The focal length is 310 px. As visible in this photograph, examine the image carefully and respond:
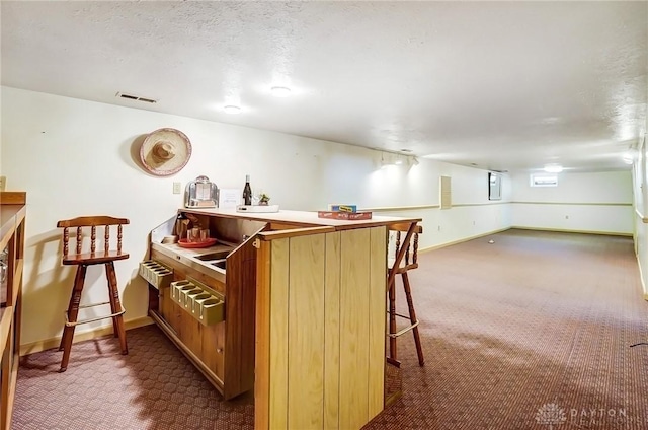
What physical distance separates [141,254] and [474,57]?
2939 millimetres

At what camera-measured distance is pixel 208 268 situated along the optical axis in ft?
6.07

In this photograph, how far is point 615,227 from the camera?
895 centimetres

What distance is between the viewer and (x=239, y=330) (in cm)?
173

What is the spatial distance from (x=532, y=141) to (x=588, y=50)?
2916mm

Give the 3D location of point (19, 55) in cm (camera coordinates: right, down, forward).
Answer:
(-167, -88, 173)

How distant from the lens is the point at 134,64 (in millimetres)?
1844

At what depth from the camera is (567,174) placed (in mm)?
9734

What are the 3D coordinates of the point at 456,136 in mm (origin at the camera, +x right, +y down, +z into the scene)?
(1635, -971, 3887)

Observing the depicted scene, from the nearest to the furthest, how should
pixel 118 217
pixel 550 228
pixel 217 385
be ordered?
1. pixel 217 385
2. pixel 118 217
3. pixel 550 228

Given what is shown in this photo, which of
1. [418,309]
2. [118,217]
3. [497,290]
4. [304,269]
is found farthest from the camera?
[497,290]

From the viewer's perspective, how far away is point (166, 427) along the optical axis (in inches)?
61.6

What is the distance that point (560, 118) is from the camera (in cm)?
298

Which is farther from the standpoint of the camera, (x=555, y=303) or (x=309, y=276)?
(x=555, y=303)

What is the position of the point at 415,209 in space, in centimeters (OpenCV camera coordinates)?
(174, -11, 598)

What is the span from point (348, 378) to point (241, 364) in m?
0.66

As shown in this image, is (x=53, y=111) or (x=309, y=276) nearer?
(x=309, y=276)

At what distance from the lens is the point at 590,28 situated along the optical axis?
1443 mm

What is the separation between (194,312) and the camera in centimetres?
174

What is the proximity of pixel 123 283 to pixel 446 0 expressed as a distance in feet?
9.90

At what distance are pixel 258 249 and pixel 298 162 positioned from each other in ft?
9.48

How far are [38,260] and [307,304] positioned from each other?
7.60 feet

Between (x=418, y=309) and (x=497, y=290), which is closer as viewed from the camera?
(x=418, y=309)
